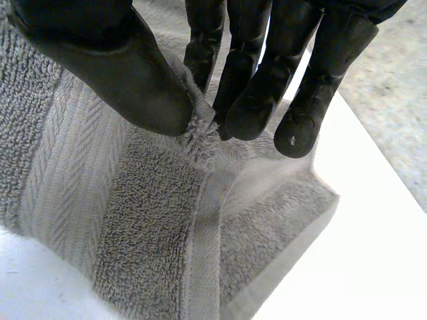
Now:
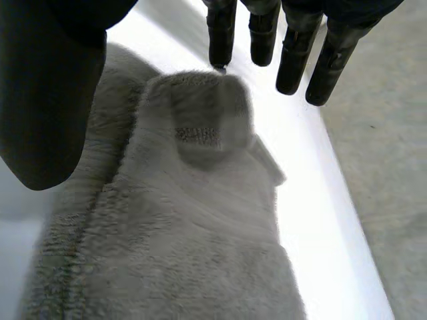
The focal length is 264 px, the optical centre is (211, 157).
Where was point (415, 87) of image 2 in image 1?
out of view
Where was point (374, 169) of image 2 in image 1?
out of view
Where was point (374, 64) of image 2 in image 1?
out of view
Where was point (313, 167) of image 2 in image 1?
out of view
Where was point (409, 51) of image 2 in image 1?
out of view
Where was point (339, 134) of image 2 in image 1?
out of view
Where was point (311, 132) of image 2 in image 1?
out of view
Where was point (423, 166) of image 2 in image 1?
out of view
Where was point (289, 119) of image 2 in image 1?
out of view
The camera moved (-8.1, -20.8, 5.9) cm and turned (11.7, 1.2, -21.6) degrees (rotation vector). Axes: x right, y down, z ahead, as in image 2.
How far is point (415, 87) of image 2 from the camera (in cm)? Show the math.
In image 1: out of view, so can't triangulate
Depth by eye ≈ 59.2 cm
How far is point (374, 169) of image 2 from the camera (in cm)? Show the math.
In image 1: out of view, so can't triangulate
Depth by eye ≈ 60.9 cm
